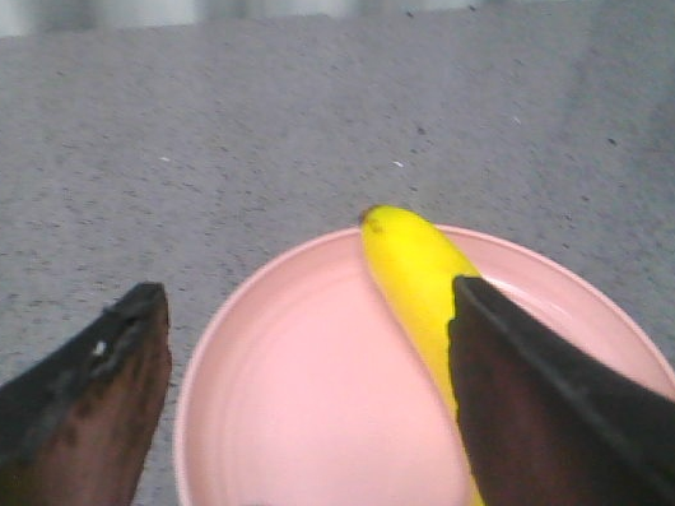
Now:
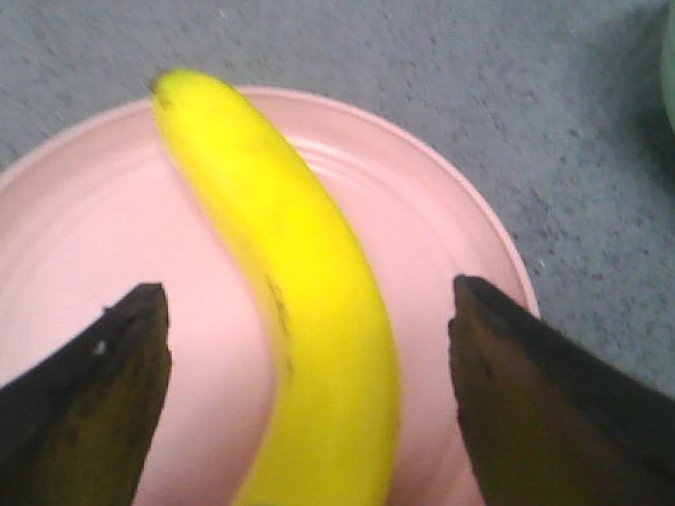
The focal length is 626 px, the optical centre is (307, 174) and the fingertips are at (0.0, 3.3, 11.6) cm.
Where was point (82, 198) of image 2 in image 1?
[298, 304]
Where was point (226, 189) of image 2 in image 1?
[431, 300]
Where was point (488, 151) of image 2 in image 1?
[643, 299]
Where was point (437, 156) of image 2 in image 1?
[598, 293]
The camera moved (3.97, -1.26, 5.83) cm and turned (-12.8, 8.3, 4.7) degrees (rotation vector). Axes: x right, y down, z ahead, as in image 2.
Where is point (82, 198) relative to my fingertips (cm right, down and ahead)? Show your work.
Same point in image 1: (298, 304)
Lens distortion: small
With the camera's turn undone = (298, 304) rotated by (12.8, -8.3, -4.7) degrees = (212, 167)
Parallax in x = 212 - 82 = 130 px
Pixels from centre = 212 - 307 = -95 px
Depth = (focal length · move right - pixels from centre · move ahead) / parallax = (626 · 3.97 - (-95) · 5.83) / 130 = (2485.22 - (-553.85)) / 130 = 3039.07 / 130 = 23.4 cm
Right of the camera = (x - centre x) · depth / focal length = (82 - 307) · 23.4 / 626 = -8.4 cm
Down from the camera = (y - centre y) · depth / focal length = (198 - 174) · 23.4 / 626 = 0.9 cm
Offset = (right, down, depth) - fingertips = (-8.4, 0.9, 23.4) - (0.0, 3.3, 11.6) = (-8.4, -2.4, 11.8) cm
Between the fingers? no
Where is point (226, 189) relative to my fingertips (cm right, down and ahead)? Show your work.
Same point in image 1: (431, 300)
Lens distortion: small
With the camera's turn undone = (431, 300) rotated by (12.8, -8.3, -4.7) degrees = (341, 151)
Parallax in x = 341 - 226 = 115 px
Pixels from centre = 341 - 307 = 34 px
Depth = (focal length · move right - pixels from centre · move ahead) / parallax = (626 · 3.97 - 34 · 5.83) / 115 = (2485.22 - 198.22) / 115 = 2287 / 115 = 19.9 cm
Right of the camera = (x - centre x) · depth / focal length = (226 - 307) · 19.9 / 626 = -2.6 cm
Down from the camera = (y - centre y) · depth / focal length = (189 - 174) · 19.9 / 626 = 0.5 cm
Offset = (right, down, depth) - fingertips = (-2.6, 0.5, 19.9) - (0.0, 3.3, 11.6) = (-2.6, -2.8, 8.3) cm
Between the fingers? no
